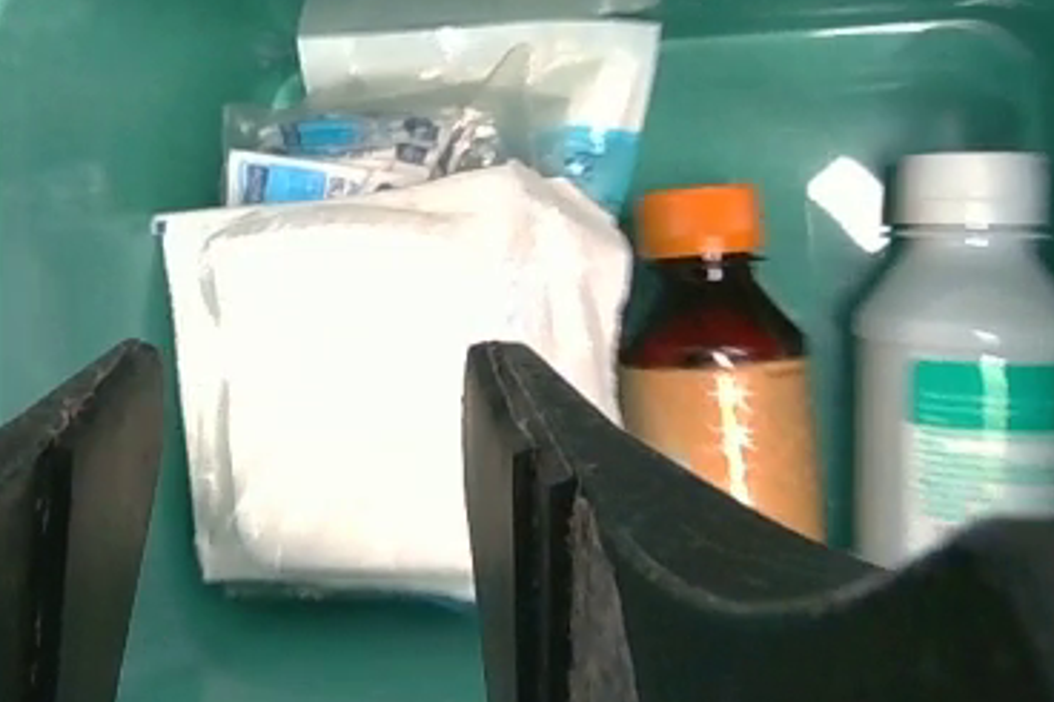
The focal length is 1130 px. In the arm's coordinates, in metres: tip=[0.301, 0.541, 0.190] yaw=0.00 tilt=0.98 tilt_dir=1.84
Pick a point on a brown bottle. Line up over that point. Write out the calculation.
Brown bottle: at (714, 353)
Where the gripper would land: (547, 324)
Offset right in the image ~ 0.045 m
Offset up in the image ~ -0.005 m
Image right, in the arm's axes = (cos(yaw), sin(yaw)) = (cos(0.00), sin(0.00)) = (1.000, 0.000)
Image up, in the arm's axes = (-sin(yaw), cos(yaw)) = (0.000, 1.000)
Move = offset right * image right + offset up * image up = 0.045 * (1.000, 0.000) + (-0.005) * (0.000, 1.000) = (0.045, -0.005) m
Goal = tip + move = (0.301, 0.541) + (0.045, -0.005) = (0.346, 0.536) m
Distance to move = sqrt(0.045**2 + (-0.005)**2) = 0.045 m
Lined up before moving (within 0.02 m)? 0.045 >= 0.02, so no
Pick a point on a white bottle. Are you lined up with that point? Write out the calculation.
White bottle: at (972, 342)
Where the gripper would land: (547, 324)
Offset right in the image ~ 0.097 m
Offset up in the image ~ -0.002 m
Image right, in the arm's axes = (cos(yaw), sin(yaw)) = (cos(0.00), sin(0.00)) = (1.000, 0.000)
Image up, in the arm's axes = (-sin(yaw), cos(yaw)) = (0.000, 1.000)
Move = offset right * image right + offset up * image up = 0.097 * (1.000, 0.000) + (-0.002) * (0.000, 1.000) = (0.097, -0.002) m
Goal = tip + move = (0.301, 0.541) + (0.097, -0.002) = (0.398, 0.539) m
Distance to move = sqrt(0.097**2 + (-0.002)**2) = 0.097 m
Lined up (within 0.02 m)? 0.097 >= 0.02, so no
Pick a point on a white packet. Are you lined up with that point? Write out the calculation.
White packet: at (388, 310)
Where the gripper would land: (547, 324)
Offset right in the image ~ -0.022 m
Offset up in the image ~ 0.005 m
Image right, in the arm's axes = (cos(yaw), sin(yaw)) = (cos(0.00), sin(0.00)) = (1.000, 0.000)
Image up, in the arm's axes = (-sin(yaw), cos(yaw)) = (0.000, 1.000)
Move = offset right * image right + offset up * image up = -0.022 * (1.000, 0.000) + 0.005 * (0.000, 1.000) = (-0.022, 0.005) m
Goal = tip + move = (0.301, 0.541) + (-0.022, 0.005) = (0.279, 0.546) m
Distance to move = sqrt((-0.022)**2 + 0.005**2) = 0.023 m
Lined up (within 0.02 m)? 0.023 >= 0.02, so no
